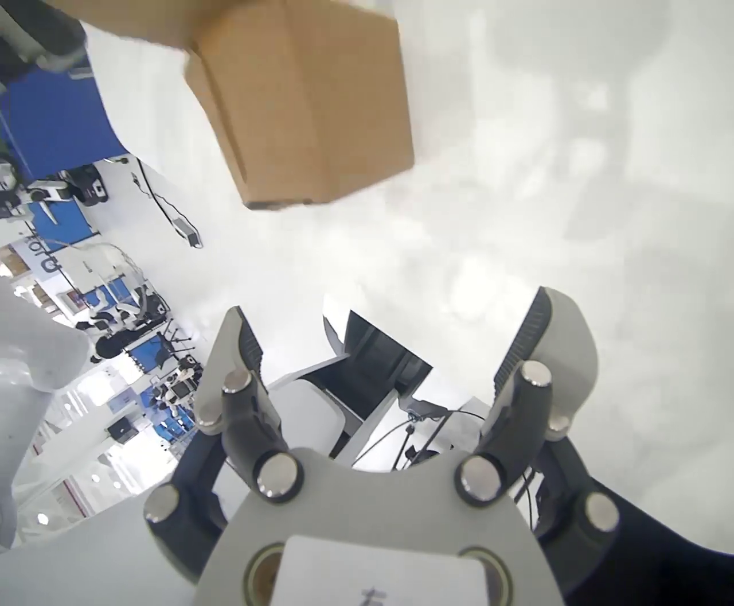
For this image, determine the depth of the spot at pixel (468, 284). approximately 20.2 cm
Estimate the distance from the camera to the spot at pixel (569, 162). approximately 13.3 cm
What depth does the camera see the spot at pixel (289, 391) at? approximately 53.0 cm
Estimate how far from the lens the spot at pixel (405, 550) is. approximately 4.7 cm
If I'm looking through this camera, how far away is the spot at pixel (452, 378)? approximately 26.9 cm
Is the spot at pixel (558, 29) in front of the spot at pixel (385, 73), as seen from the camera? yes
